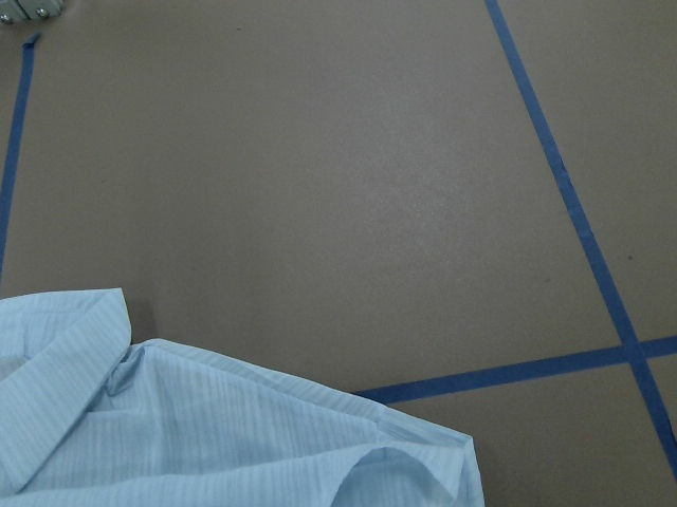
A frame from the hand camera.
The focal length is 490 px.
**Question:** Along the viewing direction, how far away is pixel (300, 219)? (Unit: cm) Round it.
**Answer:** roughly 34 cm

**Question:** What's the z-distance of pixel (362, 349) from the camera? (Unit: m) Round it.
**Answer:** roughly 0.29 m

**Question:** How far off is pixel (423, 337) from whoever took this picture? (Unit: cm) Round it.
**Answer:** roughly 30 cm

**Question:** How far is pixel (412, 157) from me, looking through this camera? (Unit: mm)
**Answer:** roughly 351 mm

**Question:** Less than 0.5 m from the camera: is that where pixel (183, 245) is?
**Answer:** yes

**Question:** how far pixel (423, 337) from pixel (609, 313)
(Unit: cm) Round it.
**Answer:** roughly 11 cm

